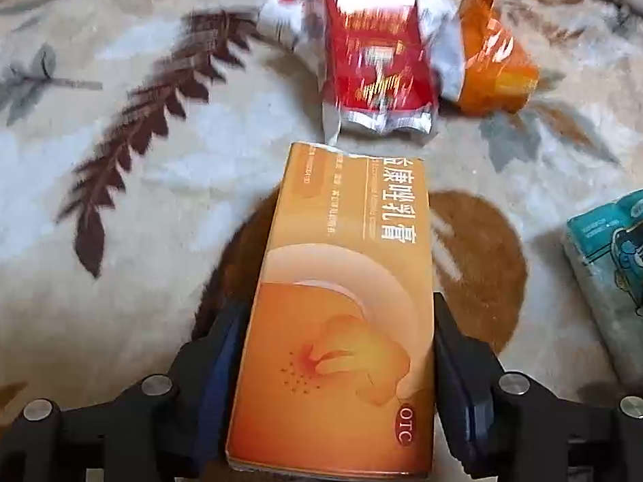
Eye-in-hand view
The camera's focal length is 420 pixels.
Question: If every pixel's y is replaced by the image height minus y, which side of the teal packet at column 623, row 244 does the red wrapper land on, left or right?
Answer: left

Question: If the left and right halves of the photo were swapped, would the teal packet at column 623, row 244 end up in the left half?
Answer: yes

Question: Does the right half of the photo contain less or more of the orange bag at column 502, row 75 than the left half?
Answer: more

